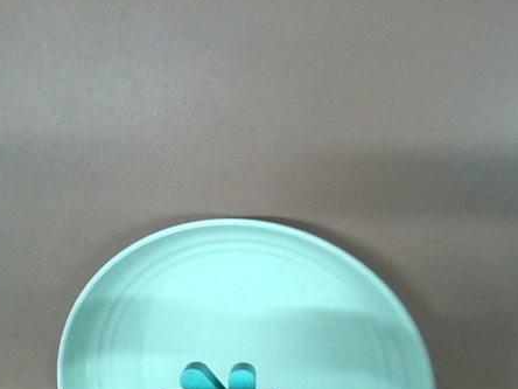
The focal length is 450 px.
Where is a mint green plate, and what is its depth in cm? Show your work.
Position in the image: (221, 293)
Endpoints: (63, 334), (426, 352)
Size in the image = √((426 − 63)² + (352 − 334)²) = 363 px
Actual size ≈ 18.4 cm
Distance from the camera = focal length × actual size ÷ size in the image = 450 × 18.4 ÷ 363 = 22.8 cm
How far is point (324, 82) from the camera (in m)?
0.22
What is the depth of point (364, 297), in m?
0.23
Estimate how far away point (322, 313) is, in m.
0.24
